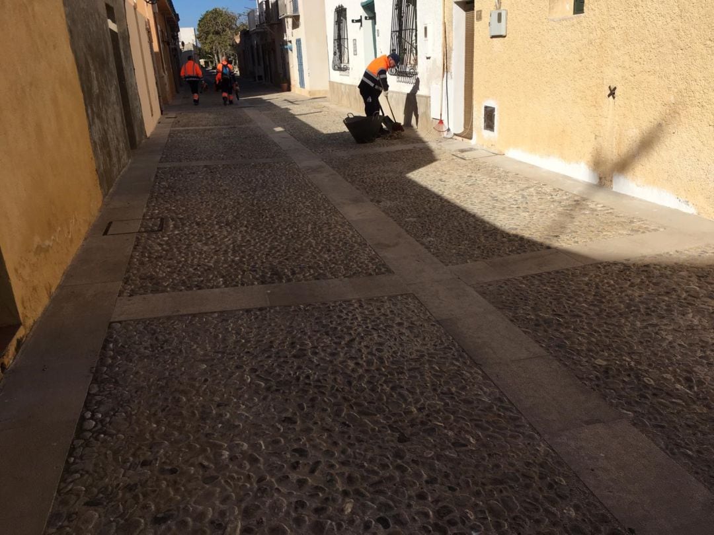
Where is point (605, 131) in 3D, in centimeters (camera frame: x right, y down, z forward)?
(291, -159, 686)

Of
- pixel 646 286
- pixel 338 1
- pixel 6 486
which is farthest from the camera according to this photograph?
pixel 338 1

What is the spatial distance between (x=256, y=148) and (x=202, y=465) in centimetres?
970

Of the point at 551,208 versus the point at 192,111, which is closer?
the point at 551,208

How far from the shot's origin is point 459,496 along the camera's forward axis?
2.41 m

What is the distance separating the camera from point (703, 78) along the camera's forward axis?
545cm

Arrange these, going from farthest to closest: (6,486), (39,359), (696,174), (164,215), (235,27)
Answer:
(235,27) > (164,215) > (696,174) > (39,359) > (6,486)

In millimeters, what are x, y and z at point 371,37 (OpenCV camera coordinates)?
(404, -6533, 16703)

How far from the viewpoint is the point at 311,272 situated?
493 cm

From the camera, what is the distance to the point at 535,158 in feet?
28.0

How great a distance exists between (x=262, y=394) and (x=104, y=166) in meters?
5.64

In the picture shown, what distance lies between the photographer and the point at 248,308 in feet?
14.0

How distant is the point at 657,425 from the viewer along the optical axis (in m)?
2.80

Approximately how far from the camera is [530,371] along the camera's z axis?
3.30m

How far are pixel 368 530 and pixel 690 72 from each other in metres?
5.39

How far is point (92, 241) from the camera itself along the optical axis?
19.3 ft

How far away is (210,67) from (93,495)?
2844 inches

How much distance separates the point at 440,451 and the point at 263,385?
109 cm

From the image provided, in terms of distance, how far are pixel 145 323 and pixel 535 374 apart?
2592mm

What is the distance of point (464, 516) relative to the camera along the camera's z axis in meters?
2.30

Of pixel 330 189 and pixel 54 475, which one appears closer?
pixel 54 475

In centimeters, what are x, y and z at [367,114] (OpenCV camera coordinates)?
(22, -330, 1265)
